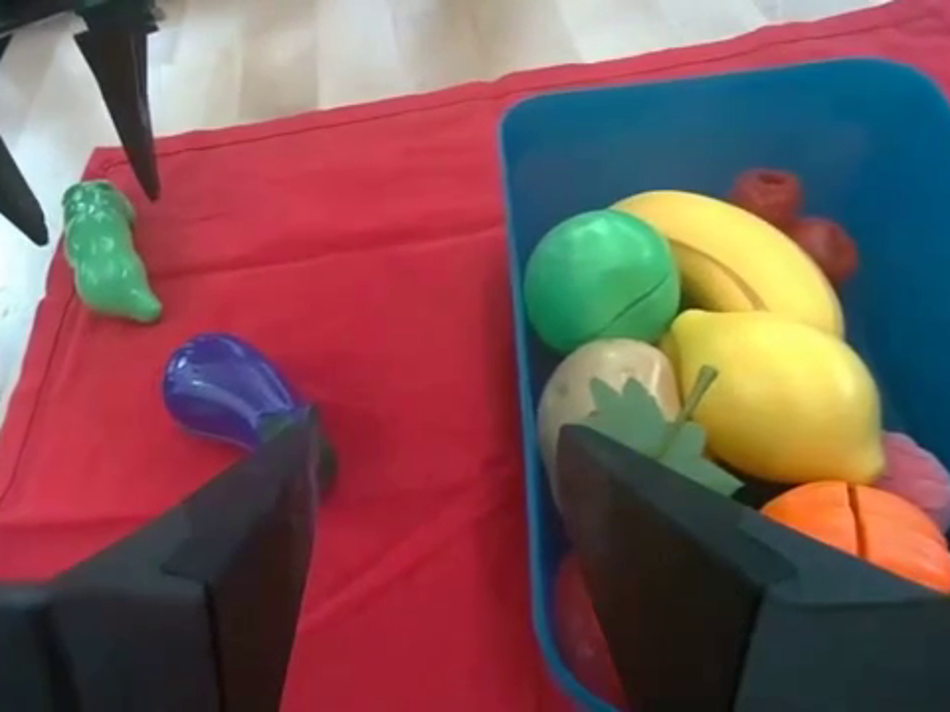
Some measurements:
Does the right half of the photo contain less or more of the yellow banana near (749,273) than the left half?
(a) less
(b) more
=> (b) more
To narrow the gap between the green ball and the yellow banana by nudging only the yellow banana, which side of the yellow banana do you touch, right or left, in the camera's view?
(a) right
(b) left
=> (a) right
